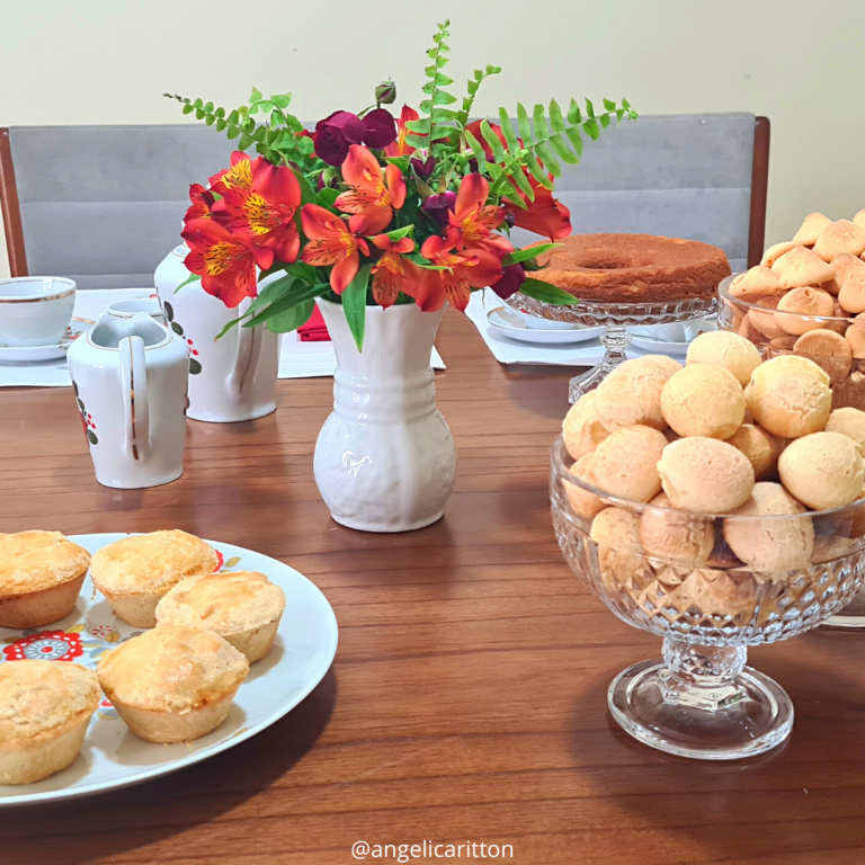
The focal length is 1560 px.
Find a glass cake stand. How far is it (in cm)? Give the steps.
Location: (612, 326)
Opposite edges: (513, 308), (713, 310)
Span in pixels = √((713 − 513)² + (310 − 308)²) = 200 px
Real span ≈ 21.1 cm
Depth = focal length × real span / span in pixels = 1560 × 21.1 / 200 = 164.6 cm
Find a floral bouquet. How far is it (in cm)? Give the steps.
Location: (383, 201)
Opposite edges: (184, 234), (633, 116)
Span in pixels = √((633 − 184)² + (234 − 116)²) = 464 px
Real span ≈ 38.9 cm
Depth = focal length × real span / span in pixels = 1560 × 38.9 / 464 = 130.8 cm
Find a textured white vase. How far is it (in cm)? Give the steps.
Location: (385, 424)
Opposite edges: (379, 306), (388, 529)
Span in pixels = √((388 − 379)² + (529 − 306)²) = 223 px
Real span ≈ 19.6 cm
Depth = focal length × real span / span in pixels = 1560 × 19.6 / 223 = 137.1 cm
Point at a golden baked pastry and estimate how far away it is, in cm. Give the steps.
Location: (633, 268)
Opposite edges: (534, 273), (728, 270)
Span in pixels = √((728 − 534)² + (273 − 270)²) = 194 px
Real span ≈ 20.6 cm
Depth = focal length × real span / span in pixels = 1560 × 20.6 / 194 = 165.6 cm
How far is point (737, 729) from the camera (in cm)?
112.0
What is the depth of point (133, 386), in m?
1.44
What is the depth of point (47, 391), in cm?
172.6
